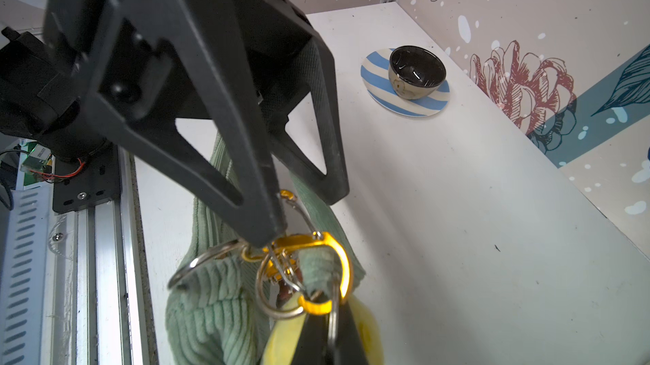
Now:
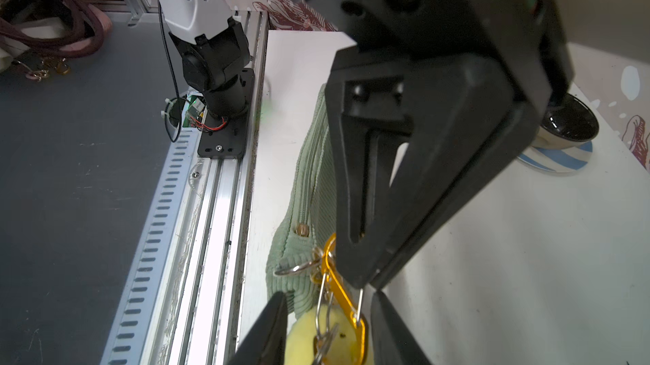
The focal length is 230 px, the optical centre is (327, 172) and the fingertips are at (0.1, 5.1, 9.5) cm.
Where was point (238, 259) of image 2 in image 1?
[142, 308]
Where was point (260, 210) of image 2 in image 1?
[157, 247]
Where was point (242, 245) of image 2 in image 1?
[144, 292]
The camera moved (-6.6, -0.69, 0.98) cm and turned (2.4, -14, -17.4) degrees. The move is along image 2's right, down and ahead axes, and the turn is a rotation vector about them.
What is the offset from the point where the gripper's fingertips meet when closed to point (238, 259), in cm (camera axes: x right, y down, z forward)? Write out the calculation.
Same point in image 1: (142, 308)
Lens distortion: small
Without the rotation = (142, 308) rotated by (-2.4, 14, 17.4) degrees = (191, 253)
Shift in x = 191 - 238 = -47 px
Pixels from centre = 191 - 327 = -136 px
Depth = (focal length × move right - pixels from centre × move ahead) / shift = (230 × (-6.6) - (-136) × 0.98) / (-47) = (-1518 - (-133.28)) / (-47) = -1384.72 / (-47) = 29.5 cm
Right of the camera ≈ -11.5 cm
Down from the camera ≈ 10.4 cm
From the fingertips = (right, down, depth) - fingertips = (-11.5, 10.4, 29.5) - (0.1, 5.1, 9.5) = (-11.6, 5.3, 20.0) cm
Would closing now pinch that exact spot? no
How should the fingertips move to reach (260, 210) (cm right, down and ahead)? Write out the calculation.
Same point in image 1: (157, 247)
Lens distortion: small
Without the rotation = (157, 247) rotated by (-2.4, 14, 17.4) degrees = (217, 207)
Shift in x = 217 - 260 = -43 px
Pixels from centre = 217 - 327 = -110 px
Depth = (focal length × move right - pixels from centre × move ahead) / shift = (230 × (-6.6) - (-110) × 0.98) / (-43) = (-1518 - (-107.8)) / (-43) = -1410.2 / (-43) = 32.8 cm
Right of the camera ≈ -9.6 cm
Down from the camera ≈ 5.1 cm
From the fingertips = (right, down, depth) - fingertips = (-9.6, 5.1, 32.8) - (0.1, 5.1, 9.5) = (-9.7, 0.0, 23.3) cm
Would closing now pinch that exact spot? no
